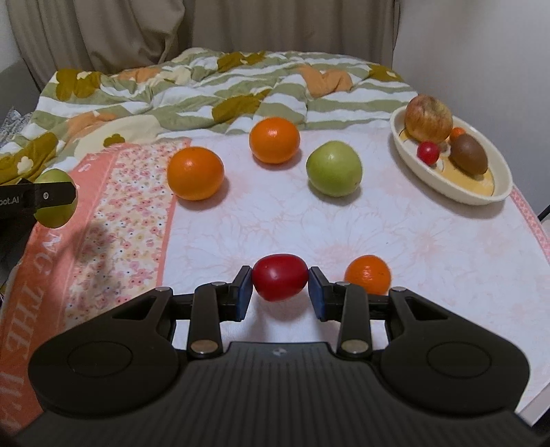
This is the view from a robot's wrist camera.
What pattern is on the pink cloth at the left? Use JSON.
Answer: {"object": "pink cloth", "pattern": "small floral print"}
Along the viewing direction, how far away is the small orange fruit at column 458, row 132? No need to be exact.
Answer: It's about 300 mm away.
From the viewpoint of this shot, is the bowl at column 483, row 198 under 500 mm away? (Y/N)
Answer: Y
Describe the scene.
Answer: A black gripper holds a round red item above a white table with orange and green fruit on it. A pale bowl with several more items sits at the far right, and a second gripper at the left edge holds a greenish round item. Behind the table are a patterned cover and grey-brown curtains.
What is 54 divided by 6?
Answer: 54 divided by 6 is 9.
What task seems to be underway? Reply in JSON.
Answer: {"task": "picking up fruit-like items from a table, possibly to put them in the bowl"}
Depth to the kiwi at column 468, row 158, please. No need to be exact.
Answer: Approximately 263 mm.
